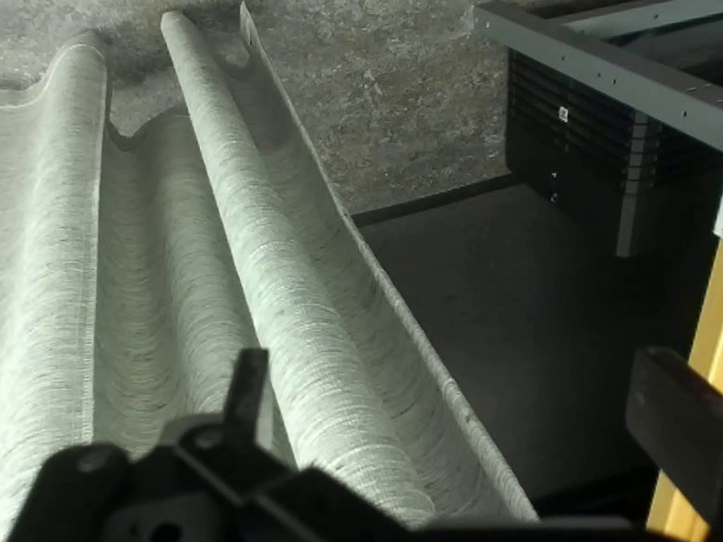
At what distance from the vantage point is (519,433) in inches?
84.84

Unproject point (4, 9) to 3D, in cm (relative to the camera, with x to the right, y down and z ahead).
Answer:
(-65.9, -48.3, 120.3)

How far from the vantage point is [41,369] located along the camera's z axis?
1.455ft

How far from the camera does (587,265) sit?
1.87 m

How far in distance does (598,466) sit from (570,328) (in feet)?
2.23

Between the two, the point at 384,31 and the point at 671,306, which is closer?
the point at 384,31

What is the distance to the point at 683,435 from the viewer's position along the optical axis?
0.14 m

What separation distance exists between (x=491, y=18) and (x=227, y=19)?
1.751 feet

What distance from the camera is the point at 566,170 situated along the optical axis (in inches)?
54.74

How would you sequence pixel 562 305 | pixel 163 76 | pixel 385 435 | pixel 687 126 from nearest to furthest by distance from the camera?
pixel 385 435
pixel 687 126
pixel 163 76
pixel 562 305

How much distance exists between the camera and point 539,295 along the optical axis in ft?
6.16

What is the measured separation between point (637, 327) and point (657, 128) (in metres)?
1.04

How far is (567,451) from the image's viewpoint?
2.27m

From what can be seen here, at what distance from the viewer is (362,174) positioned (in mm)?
1579

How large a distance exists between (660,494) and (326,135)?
970mm

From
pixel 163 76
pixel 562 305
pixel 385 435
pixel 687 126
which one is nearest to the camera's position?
pixel 385 435

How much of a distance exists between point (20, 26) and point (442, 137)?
36.02 inches

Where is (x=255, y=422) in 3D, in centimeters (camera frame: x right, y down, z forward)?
(-2.1, 2.9, 12.7)

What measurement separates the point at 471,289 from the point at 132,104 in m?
0.97

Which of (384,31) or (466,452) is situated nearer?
(466,452)

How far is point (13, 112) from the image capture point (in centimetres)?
117.9

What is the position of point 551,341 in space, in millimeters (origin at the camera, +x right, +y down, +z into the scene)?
(551, 207, 1981)
